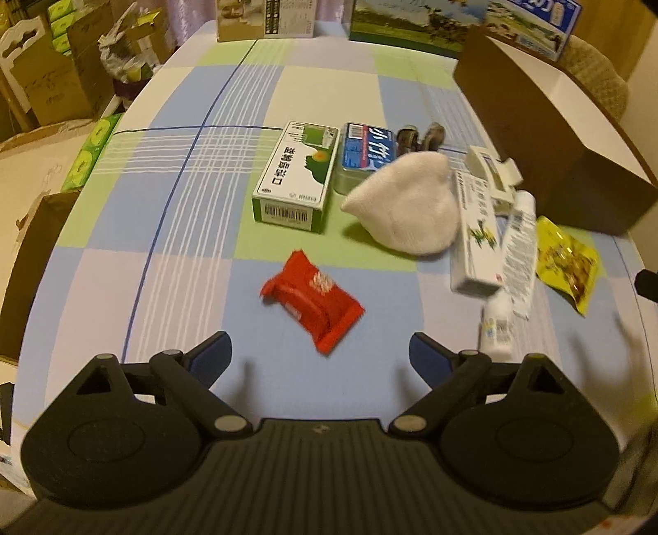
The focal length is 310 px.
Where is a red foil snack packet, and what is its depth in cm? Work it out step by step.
Pixel: (311, 301)
Edge pixels: (278, 272), (346, 334)
Size in the image = √((346 − 278)² + (334 − 272)²) = 92 px
True size ≈ 6.2 cm
Depth = focal length × true size ÷ size in the image = 310 × 6.2 ÷ 92 = 20.9 cm
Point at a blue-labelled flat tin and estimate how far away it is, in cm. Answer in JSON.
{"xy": [362, 154], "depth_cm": 26.4}
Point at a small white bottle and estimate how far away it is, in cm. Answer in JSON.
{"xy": [499, 325], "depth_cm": 19.8}
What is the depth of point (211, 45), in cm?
42.6
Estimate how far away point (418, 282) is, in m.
0.238
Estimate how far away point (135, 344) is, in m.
0.190
